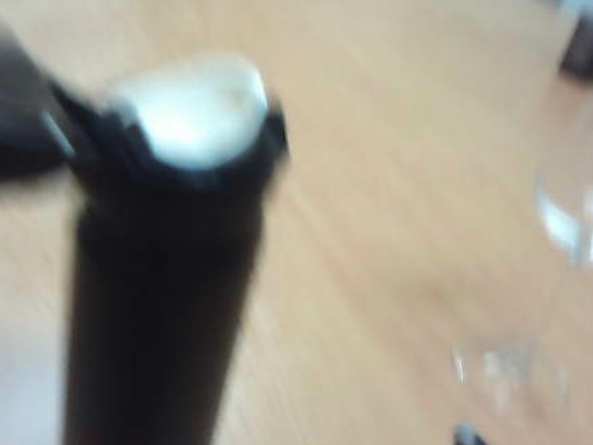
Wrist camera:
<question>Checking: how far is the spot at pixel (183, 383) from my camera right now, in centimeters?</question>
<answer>around 21.8 centimeters</answer>
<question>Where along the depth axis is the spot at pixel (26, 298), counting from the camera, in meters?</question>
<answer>around 0.410 meters</answer>
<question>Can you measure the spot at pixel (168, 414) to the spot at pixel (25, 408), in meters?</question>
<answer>around 0.156 meters</answer>
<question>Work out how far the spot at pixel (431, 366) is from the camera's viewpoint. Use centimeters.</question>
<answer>around 42.5 centimeters</answer>
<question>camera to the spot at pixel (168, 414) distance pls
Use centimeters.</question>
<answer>around 22.5 centimeters</answer>
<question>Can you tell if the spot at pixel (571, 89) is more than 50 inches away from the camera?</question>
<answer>no</answer>
